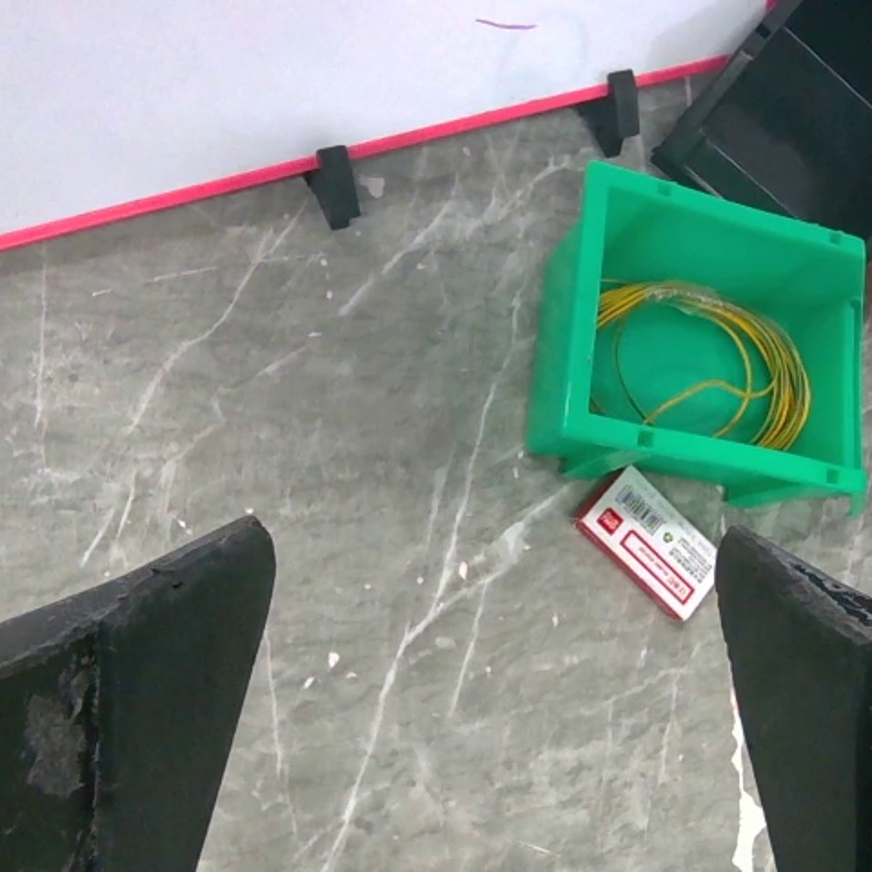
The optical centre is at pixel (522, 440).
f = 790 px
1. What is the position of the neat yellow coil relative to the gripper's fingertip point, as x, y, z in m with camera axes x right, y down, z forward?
(0.092, -0.089, 0.250)
